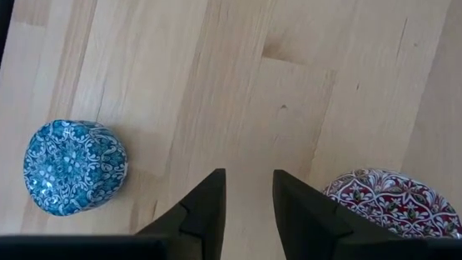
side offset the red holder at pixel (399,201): Right: 6 centimeters
